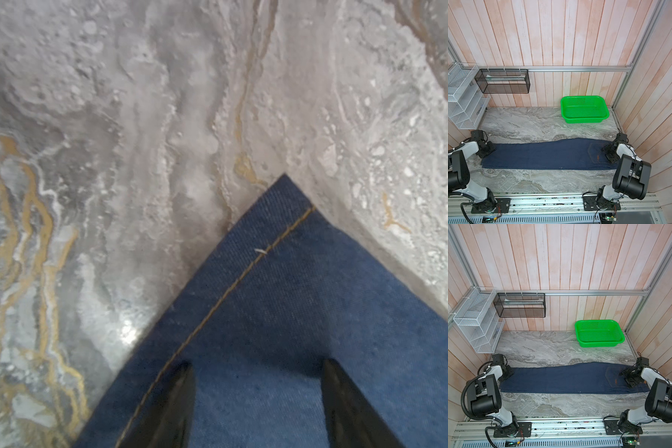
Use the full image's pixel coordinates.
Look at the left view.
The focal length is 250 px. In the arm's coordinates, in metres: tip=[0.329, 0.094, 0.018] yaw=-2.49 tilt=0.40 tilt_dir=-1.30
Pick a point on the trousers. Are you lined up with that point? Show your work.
Trousers: at (293, 329)
Where the gripper would land: (252, 363)
Error right in the image ≈ 0.018 m
Error up in the image ≈ 0.012 m
Image right, in the arm's axes = (cos(yaw), sin(yaw)) = (cos(-2.49), sin(-2.49)) = (-0.795, -0.606)
Image up, in the arm's axes = (-sin(yaw), cos(yaw)) = (0.606, -0.795)
Move = error right × image right + error up × image up = 0.018 × (-0.795, -0.606) + 0.012 × (0.606, -0.795) = (-0.007, -0.020) m
Target = tip + move = (0.329, 0.094) + (-0.007, -0.020) = (0.322, 0.074) m
Length of the move = √((-0.007)² + (-0.020)²) = 0.021 m
Lined up (within 0.02 m)? 0.021 ≥ 0.02, so no
